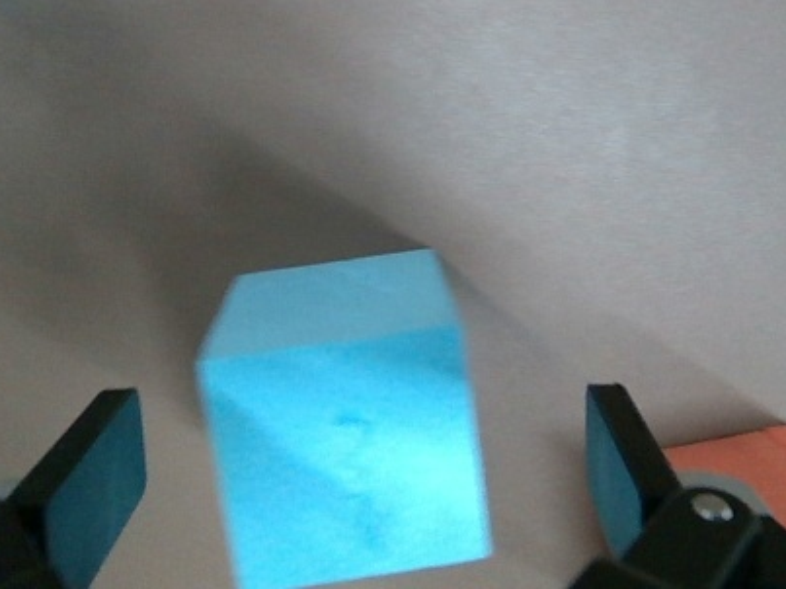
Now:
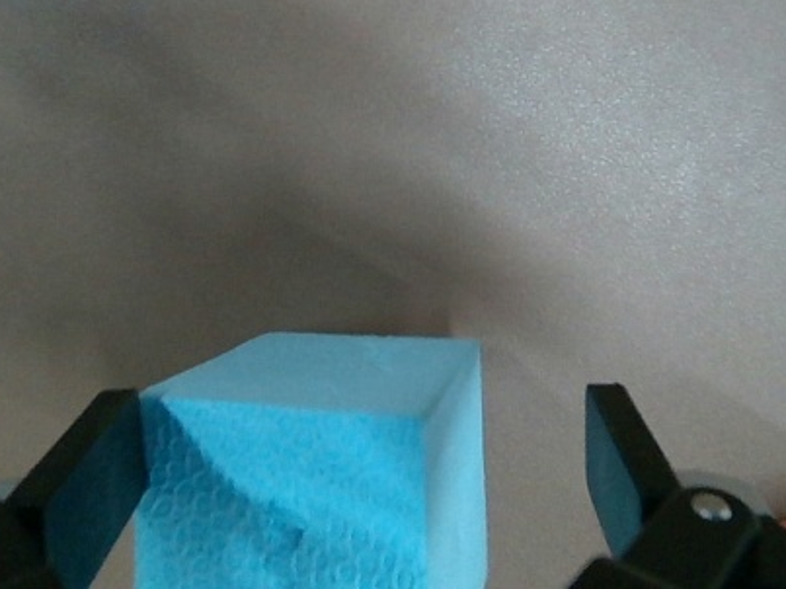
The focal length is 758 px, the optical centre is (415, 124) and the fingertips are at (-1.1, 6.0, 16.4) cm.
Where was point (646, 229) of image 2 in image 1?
[582, 185]
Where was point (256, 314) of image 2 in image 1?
[225, 257]
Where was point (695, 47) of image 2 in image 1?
[628, 26]
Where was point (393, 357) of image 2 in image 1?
[380, 278]
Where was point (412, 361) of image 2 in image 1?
[401, 278]
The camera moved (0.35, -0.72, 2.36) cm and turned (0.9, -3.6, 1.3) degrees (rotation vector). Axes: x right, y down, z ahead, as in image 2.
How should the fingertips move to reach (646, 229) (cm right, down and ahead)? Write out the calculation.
In image 1: (582, 185)
Lens distortion: small
Without the rotation = (582, 185) rotated by (-0.9, 3.6, -1.3) degrees = (634, 194)
Shift in y = 194 - 229 = -35 px
Pixels from centre = 194 - 124 = 70 px
Depth = (focal length * move down - pixels from centre * move ahead) / shift = (758 * (-0.72) - 70 * 2.36) / (-35) = (-545.76 - 165.2) / (-35) = -710.96 / (-35) = 20.3 cm
Right of the camera = (x - centre x) * depth / focal length = (646 - 415) * 20.3 / 758 = 6.2 cm
Down from the camera = (y - centre y) * depth / focal length = (229 - 124) * 20.3 / 758 = 2.8 cm
Offset = (right, down, depth) - fingertips = (6.2, 2.8, 20.3) - (-1.1, 6.0, 16.4) = (7.3, -3.2, 3.9) cm
Between the fingers? no
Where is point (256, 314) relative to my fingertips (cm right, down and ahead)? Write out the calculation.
In image 1: (225, 257)
Lens distortion: small
Without the rotation = (225, 257) rotated by (-0.9, 3.6, -1.3) degrees = (278, 271)
Shift in y = 271 - 314 = -43 px
Pixels from centre = 271 - 124 = 147 px
Depth = (focal length * move down - pixels from centre * move ahead) / shift = (758 * (-0.72) - 147 * 2.36) / (-43) = (-545.76 - 346.92) / (-43) = -892.68 / (-43) = 20.8 cm
Right of the camera = (x - centre x) * depth / focal length = (256 - 415) * 20.8 / 758 = -4.4 cm
Down from the camera = (y - centre y) * depth / focal length = (314 - 124) * 20.8 / 758 = 5.2 cm
Offset = (right, down, depth) - fingertips = (-4.4, 5.2, 20.8) - (-1.1, 6.0, 16.4) = (-3.3, -0.8, 4.4) cm
Between the fingers? no
